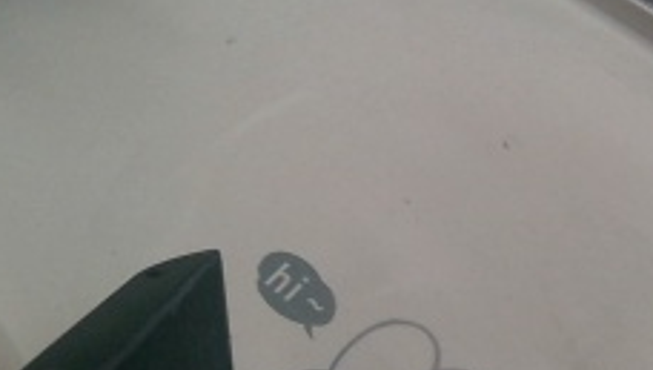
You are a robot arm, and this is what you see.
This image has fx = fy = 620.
From the viewpoint of this photo, the spot at <353, 348> is 19 centimeters away.
Measured in 3D, the distance from the spot at <594, 110> to the spot at <516, 156> is 4 centimeters.
Given the spot at <262, 342> and the spot at <594, 110>, the farther one from the lens is the spot at <594, 110>.
Ranking the spot at <296, 299> and the spot at <362, 104> by depth, the farther comes out as the spot at <362, 104>.
The z-distance from the camera to the spot at <144, 325> is 8 centimeters.
